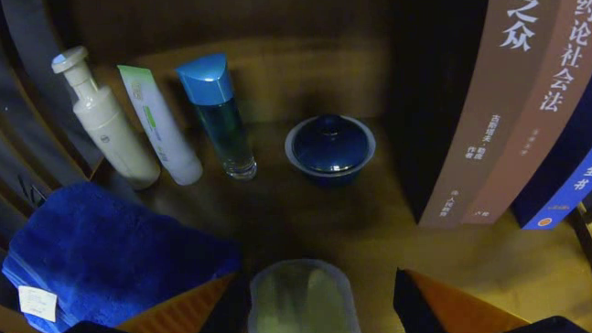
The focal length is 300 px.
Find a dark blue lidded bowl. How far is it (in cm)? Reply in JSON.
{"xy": [329, 146], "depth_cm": 23.7}
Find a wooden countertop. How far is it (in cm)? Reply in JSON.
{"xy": [509, 268], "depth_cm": 19.8}
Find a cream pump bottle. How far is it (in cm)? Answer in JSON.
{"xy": [108, 126], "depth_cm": 21.7}
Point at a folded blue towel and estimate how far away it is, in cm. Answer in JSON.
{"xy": [111, 257], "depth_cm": 15.8}
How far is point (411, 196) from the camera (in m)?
0.260
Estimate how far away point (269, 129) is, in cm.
33.5
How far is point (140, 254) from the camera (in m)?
0.163
